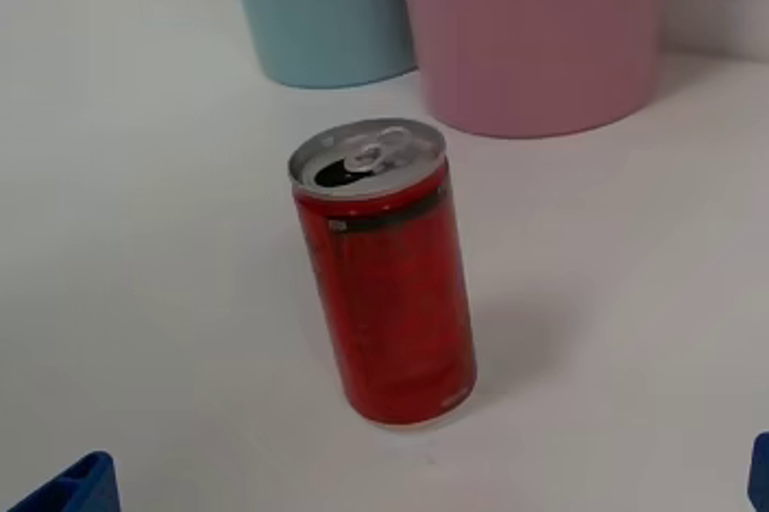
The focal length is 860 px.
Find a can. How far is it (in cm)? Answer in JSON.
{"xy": [377, 223], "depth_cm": 26.6}
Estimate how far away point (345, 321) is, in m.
0.293
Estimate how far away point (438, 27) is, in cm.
48.9
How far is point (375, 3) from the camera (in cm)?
56.1
